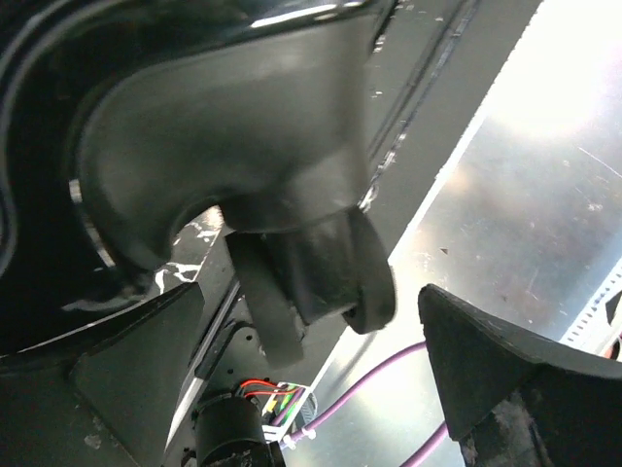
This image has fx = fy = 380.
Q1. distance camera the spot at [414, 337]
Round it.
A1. 43 cm

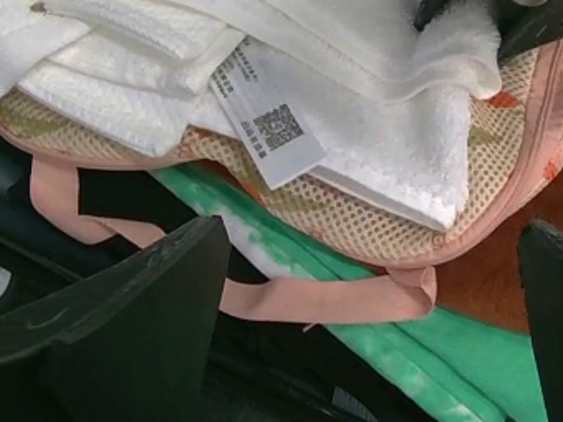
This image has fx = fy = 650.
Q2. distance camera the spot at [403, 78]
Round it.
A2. 25 cm

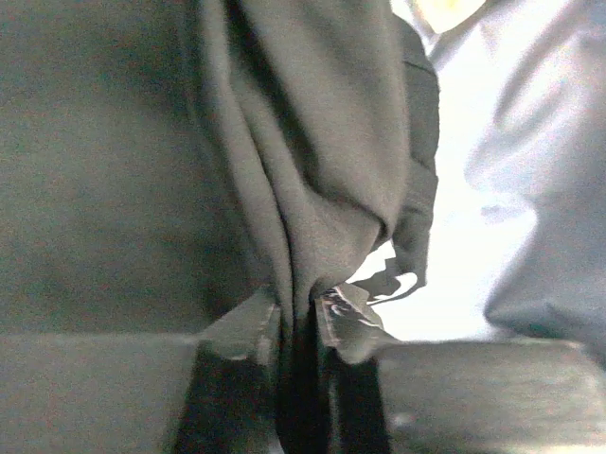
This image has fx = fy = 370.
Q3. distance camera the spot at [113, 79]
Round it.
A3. 20 cm

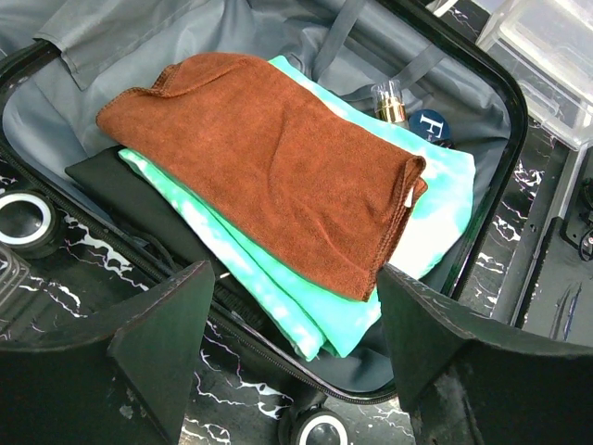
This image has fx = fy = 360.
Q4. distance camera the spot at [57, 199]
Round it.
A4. 25 cm

